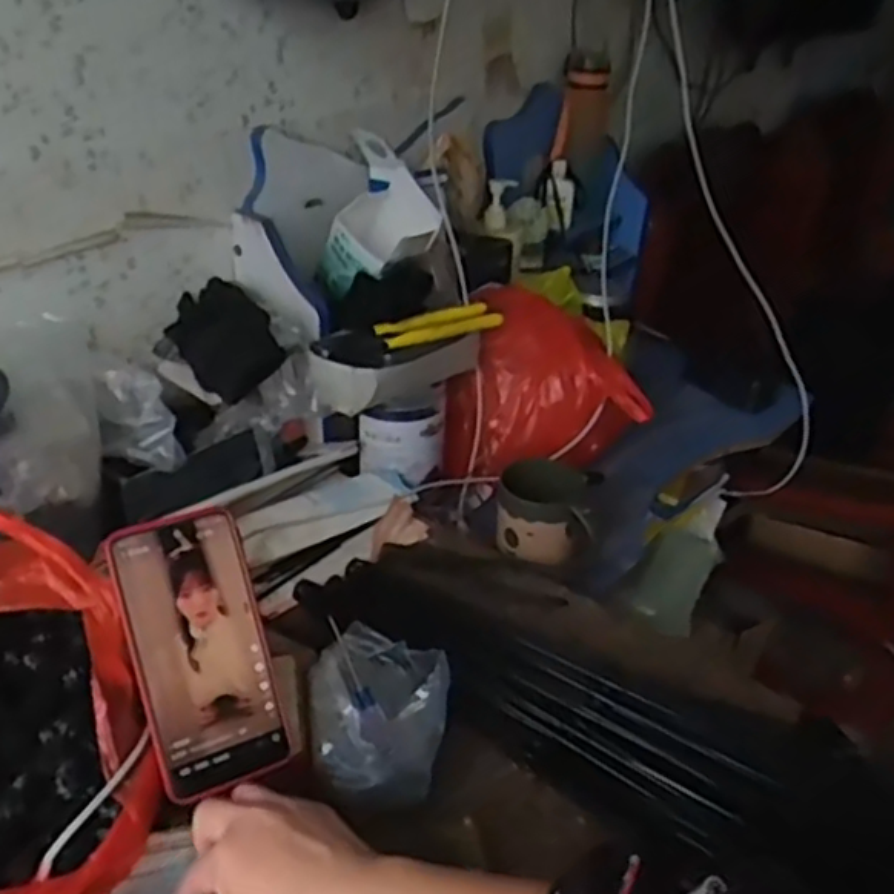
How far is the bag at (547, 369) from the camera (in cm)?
98.1
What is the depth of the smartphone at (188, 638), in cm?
53.0
